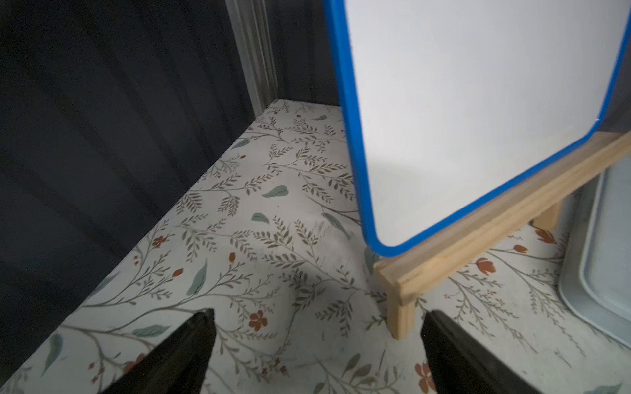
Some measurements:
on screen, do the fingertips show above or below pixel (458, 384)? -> above
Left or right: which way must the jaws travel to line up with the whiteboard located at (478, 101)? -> right
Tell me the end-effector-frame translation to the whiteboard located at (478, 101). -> right 8.0 centimeters, then up 7.8 centimeters, then forward 5.4 centimeters
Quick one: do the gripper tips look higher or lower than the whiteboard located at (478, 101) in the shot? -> lower
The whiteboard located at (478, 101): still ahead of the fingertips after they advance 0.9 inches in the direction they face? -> yes
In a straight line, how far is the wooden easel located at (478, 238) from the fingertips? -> 9.6 centimeters
